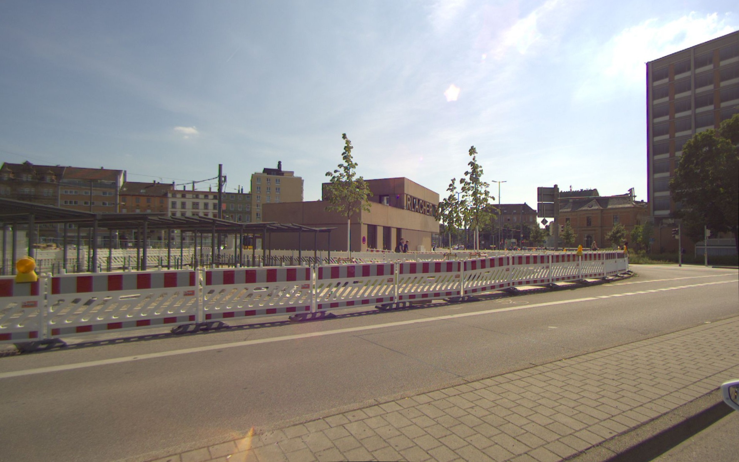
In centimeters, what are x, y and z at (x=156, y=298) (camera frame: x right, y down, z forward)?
(-632, 182, 1112)

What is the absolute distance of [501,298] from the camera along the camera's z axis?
9.79 metres

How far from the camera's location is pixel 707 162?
46554 mm

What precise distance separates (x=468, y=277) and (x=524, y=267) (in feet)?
27.4

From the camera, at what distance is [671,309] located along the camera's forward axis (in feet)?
25.6

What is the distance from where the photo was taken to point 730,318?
6.28 m

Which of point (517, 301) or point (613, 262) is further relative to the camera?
point (613, 262)

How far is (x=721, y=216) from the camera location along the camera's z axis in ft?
153

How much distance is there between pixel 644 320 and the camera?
675 cm

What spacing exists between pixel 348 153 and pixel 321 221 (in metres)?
13.4

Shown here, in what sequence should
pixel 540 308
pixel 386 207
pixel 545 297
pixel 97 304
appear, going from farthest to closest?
pixel 386 207, pixel 545 297, pixel 97 304, pixel 540 308

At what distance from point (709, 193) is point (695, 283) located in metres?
46.0

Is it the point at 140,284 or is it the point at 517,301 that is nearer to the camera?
the point at 140,284

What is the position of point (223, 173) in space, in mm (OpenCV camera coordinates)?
(-10960, -4307, 27998)

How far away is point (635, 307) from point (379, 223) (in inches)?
914

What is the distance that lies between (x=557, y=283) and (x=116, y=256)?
22383 mm

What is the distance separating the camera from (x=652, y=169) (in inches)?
3025

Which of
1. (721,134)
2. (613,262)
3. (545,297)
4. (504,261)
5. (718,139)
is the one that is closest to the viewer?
(545,297)

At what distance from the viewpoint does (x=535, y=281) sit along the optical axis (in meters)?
12.7

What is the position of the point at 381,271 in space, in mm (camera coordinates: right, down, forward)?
(220, 849, 8969)

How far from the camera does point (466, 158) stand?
17.7 meters

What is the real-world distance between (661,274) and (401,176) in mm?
22441

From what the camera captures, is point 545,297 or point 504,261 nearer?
point 545,297
